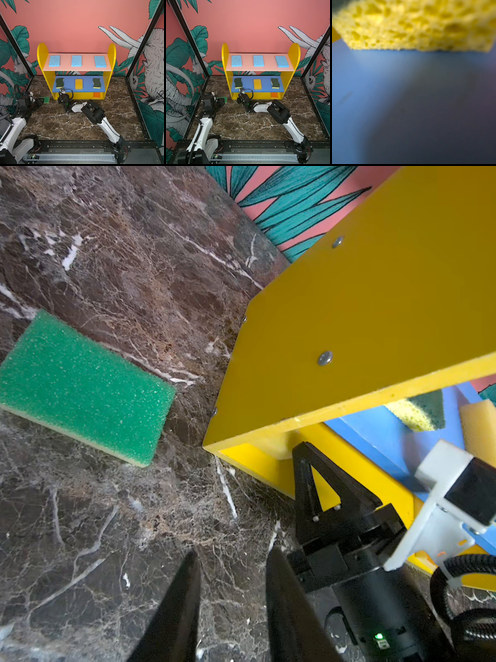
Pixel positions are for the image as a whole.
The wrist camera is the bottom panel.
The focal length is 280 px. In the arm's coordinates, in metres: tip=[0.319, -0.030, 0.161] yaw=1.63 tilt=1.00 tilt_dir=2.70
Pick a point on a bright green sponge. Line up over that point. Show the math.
Bright green sponge: pixel (80, 388)
Going straight down, the gripper lands at: (105, 542)
Offset right in the picture ≈ -0.038 m
Offset up in the picture ≈ 0.099 m
Picture right, in the arm's axes = (cos(yaw), sin(yaw)) = (cos(1.63), sin(1.63)) = (-0.059, 0.998)
Picture up, in the arm's axes = (-sin(yaw), cos(yaw)) = (-0.998, -0.059)
Move = offset right * picture right + offset up * picture up = -0.038 * (-0.059, 0.998) + 0.099 * (-0.998, -0.059) = (-0.097, -0.044) m
New position = tip + move = (0.319, -0.030) + (-0.097, -0.044) = (0.222, -0.074) m
Length of the move = sqrt((-0.097)^2 + (-0.044)^2) = 0.107 m
Lined up before the move (within 0.02 m)? 0.107 >= 0.02, so no
